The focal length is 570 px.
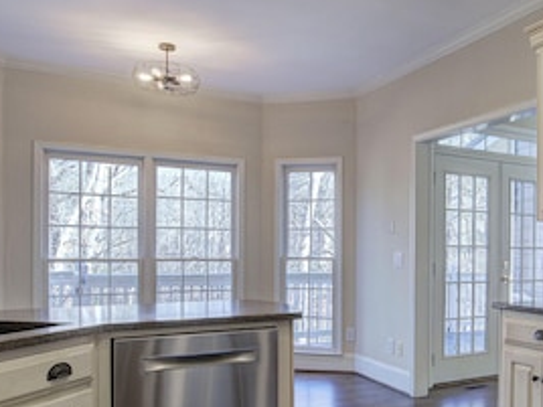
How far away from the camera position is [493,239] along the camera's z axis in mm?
4866

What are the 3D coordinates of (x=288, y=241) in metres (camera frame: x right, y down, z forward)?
(0.22, 0.41, 5.83)

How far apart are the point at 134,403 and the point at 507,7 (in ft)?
10.2

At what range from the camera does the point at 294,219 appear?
5.84 metres

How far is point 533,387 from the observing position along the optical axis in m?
2.41

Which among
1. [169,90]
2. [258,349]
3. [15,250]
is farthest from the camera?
[15,250]

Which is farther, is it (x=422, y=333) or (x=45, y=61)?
(x=45, y=61)

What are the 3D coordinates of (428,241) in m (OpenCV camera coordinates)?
(1.31, 0.32, 4.51)

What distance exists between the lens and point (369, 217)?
525cm

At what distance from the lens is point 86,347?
6.97ft

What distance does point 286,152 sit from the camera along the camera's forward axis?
19.3ft

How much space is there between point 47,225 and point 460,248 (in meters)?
3.58

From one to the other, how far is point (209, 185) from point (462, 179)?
2491mm

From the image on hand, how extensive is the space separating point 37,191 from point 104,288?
993 millimetres

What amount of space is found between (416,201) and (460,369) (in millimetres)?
1597

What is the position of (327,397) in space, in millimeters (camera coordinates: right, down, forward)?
(472, 1607, 4531)

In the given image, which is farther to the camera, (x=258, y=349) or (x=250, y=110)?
(x=250, y=110)

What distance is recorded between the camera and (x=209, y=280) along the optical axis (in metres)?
5.80

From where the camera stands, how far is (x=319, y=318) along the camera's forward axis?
5.63 meters

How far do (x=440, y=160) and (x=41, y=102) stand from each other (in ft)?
11.2

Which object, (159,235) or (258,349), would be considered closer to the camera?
(258,349)

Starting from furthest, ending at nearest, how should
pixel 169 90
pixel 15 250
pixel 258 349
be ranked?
pixel 15 250 > pixel 169 90 > pixel 258 349

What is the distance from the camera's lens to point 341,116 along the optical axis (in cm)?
566
